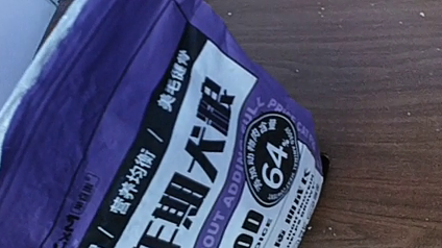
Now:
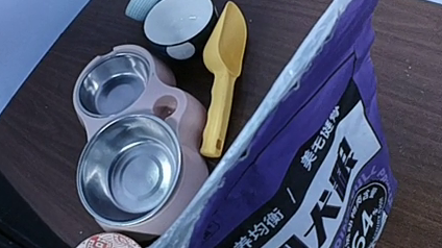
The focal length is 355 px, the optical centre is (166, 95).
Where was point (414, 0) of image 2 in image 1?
out of view
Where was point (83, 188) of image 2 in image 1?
hidden
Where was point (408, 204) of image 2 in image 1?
[353, 135]
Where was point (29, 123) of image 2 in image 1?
hidden
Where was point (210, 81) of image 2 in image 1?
hidden
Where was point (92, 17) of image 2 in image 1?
hidden
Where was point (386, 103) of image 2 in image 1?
[306, 49]
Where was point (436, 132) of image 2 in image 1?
[363, 59]
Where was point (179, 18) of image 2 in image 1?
hidden
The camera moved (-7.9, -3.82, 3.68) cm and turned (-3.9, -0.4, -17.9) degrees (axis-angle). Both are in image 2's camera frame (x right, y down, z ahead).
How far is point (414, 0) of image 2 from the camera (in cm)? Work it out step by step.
In image 1: out of view, so can't triangulate
Depth ≈ 44.3 cm
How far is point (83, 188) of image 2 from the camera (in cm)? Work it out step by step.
In image 1: hidden, so can't triangulate
Depth ≈ 42.2 cm
